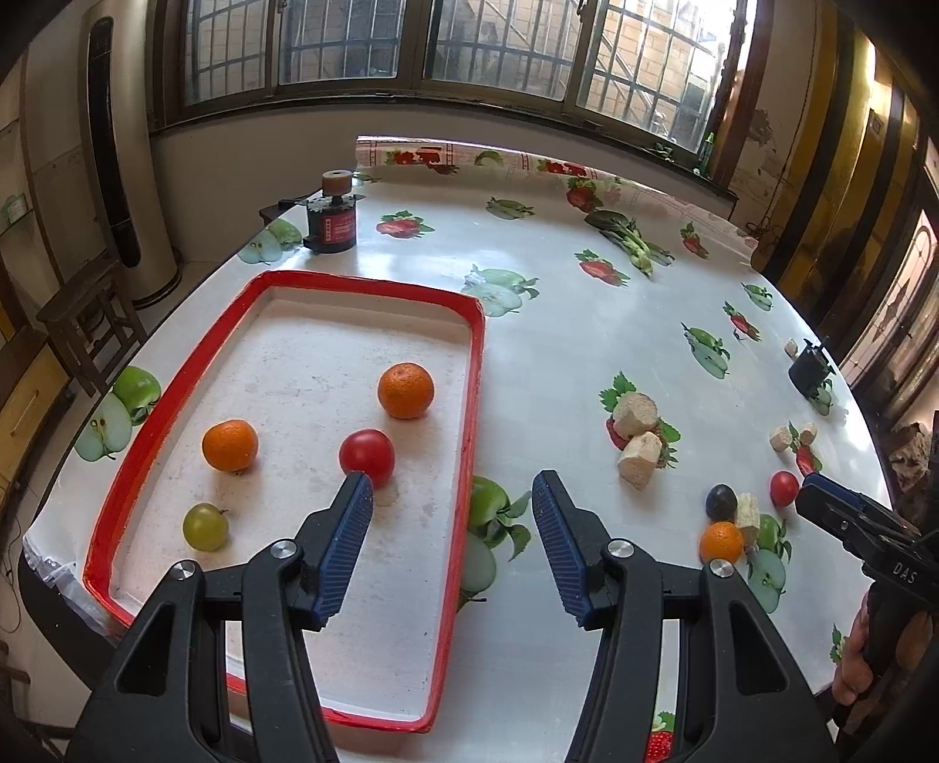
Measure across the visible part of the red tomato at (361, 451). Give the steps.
True span ≈ 3.2 cm
Opposite edges: (342, 441), (394, 468)
Span in the image = √((394 - 342)² + (468 - 441)²) = 59 px
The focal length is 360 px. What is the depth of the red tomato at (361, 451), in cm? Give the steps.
Distance = focal length × true span / span in the image = 360 × 3.2 / 59 = 19.5 cm
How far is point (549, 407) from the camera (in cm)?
26.7
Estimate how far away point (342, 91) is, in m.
1.082
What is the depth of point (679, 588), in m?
0.062
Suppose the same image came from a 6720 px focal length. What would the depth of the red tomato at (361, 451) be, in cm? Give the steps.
Distance = focal length × true span / span in the image = 6720 × 3.2 / 59 = 364.5 cm
